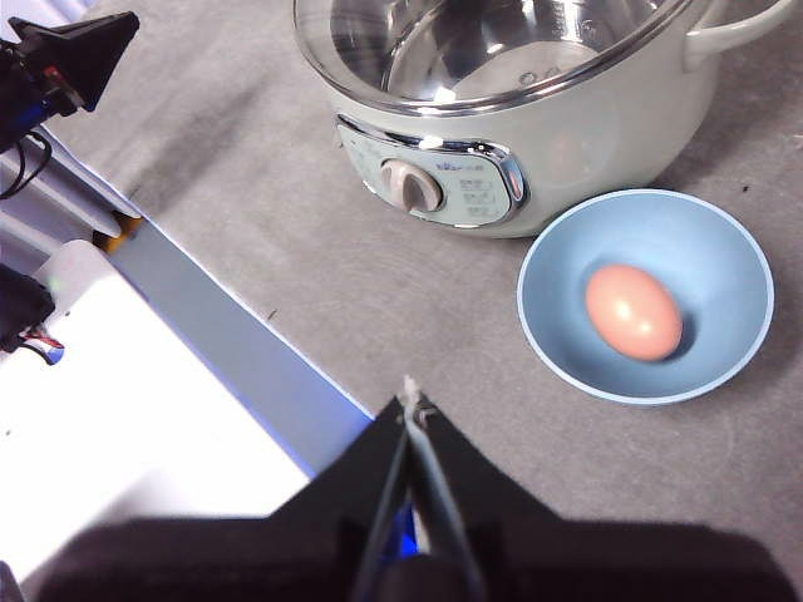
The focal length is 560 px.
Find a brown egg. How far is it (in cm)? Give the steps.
Location: (635, 311)
Edges: (589, 277), (677, 347)
Apparent span = √((677 − 589)² + (347 − 277)²) = 112 px
True span ≈ 5.9 cm
Distance from the camera = focal length × true span / apparent span = 560 × 5.9 / 112 = 29.5 cm
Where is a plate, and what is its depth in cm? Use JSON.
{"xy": [552, 282], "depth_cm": 33.5}
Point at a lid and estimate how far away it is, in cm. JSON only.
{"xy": [489, 44], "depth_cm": 44.4}
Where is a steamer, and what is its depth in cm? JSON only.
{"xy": [527, 139], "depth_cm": 28.5}
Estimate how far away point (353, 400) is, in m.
0.374
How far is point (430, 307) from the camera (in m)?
0.386
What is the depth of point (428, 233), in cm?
41.3
